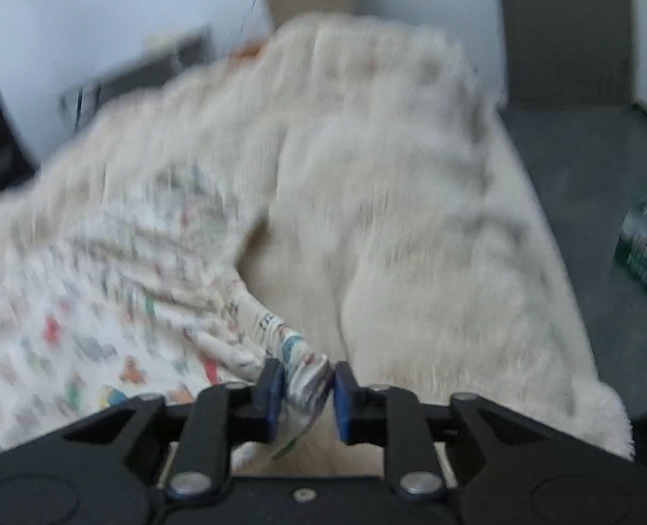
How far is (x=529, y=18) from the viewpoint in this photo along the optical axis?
1.56 meters

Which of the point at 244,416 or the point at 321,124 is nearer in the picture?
the point at 244,416

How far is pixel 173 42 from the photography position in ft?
5.59

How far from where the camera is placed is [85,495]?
47mm

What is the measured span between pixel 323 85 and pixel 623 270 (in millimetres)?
1021

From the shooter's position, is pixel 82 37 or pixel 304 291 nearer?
pixel 304 291

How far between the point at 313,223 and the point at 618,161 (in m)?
1.70

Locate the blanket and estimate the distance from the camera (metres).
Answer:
[399,187], 0.371 metres

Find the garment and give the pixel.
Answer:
(92, 303)

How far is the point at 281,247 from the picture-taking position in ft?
1.12

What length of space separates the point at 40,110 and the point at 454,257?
2767mm

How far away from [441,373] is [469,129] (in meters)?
0.47

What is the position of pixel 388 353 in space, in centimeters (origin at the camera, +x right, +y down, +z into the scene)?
(4.3, 5.9, 25.1)

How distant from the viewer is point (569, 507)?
1.78 inches

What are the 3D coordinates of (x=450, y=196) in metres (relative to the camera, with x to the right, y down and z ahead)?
(0.118, -0.062, 0.354)

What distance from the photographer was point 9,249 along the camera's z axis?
660mm

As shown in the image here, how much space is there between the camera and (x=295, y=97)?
603mm

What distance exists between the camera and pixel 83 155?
0.96 metres

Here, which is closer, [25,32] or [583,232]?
[583,232]
